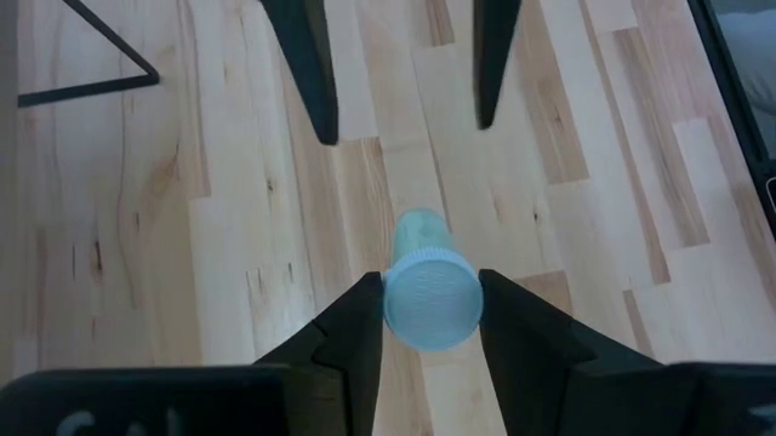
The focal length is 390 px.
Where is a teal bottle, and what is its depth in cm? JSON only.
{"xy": [427, 291], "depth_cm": 9.8}
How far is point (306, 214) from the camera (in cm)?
34.1
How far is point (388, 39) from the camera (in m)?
0.373
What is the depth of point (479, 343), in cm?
32.1
